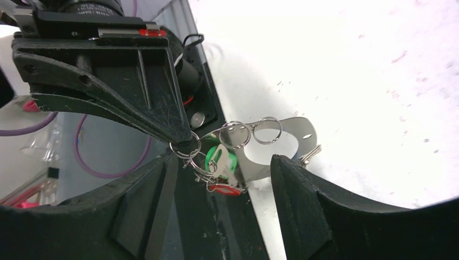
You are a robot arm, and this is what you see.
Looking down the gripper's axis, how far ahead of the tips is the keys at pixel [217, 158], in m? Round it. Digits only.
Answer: 0.02
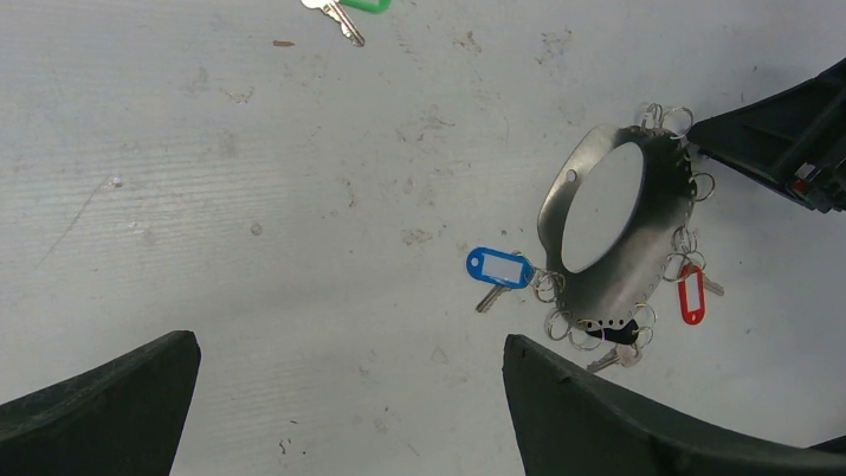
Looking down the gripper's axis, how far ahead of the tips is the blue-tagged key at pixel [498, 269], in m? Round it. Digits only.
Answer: 0.15
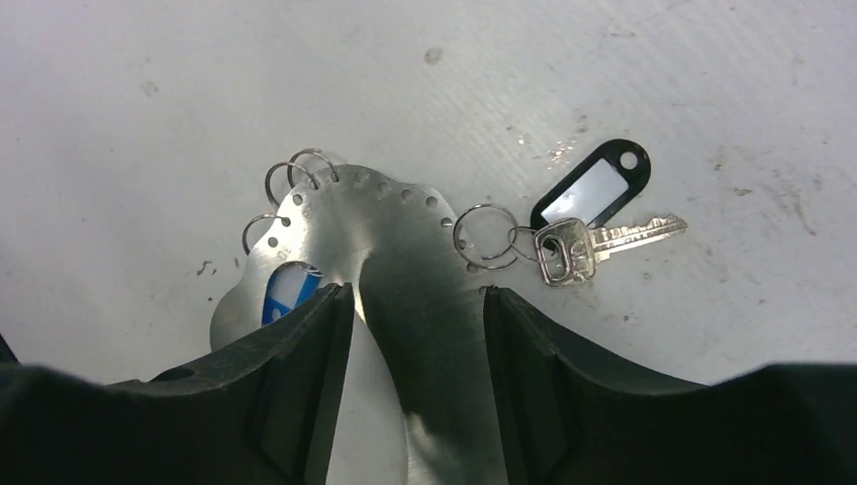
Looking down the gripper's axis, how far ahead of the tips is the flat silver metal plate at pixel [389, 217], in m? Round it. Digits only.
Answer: 0.04
